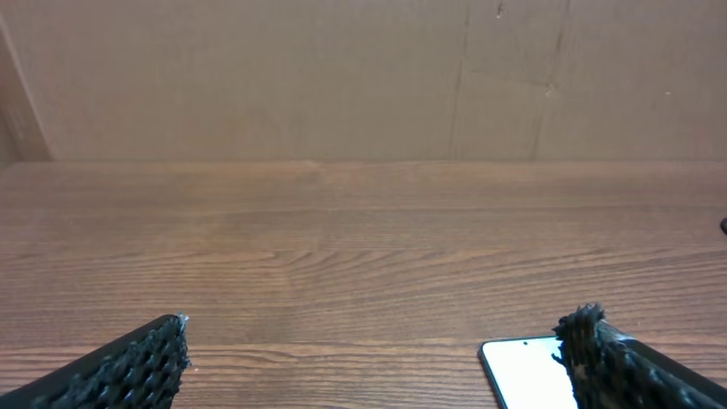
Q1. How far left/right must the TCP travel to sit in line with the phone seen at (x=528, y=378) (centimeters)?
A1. right 12.1 centimeters

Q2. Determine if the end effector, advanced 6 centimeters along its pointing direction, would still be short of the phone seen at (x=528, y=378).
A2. yes

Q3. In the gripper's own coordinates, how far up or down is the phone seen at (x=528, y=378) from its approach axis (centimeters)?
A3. down 16.0 centimeters

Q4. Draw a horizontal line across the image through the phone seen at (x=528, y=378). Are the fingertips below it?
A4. no

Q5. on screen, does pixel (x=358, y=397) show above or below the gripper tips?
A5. below

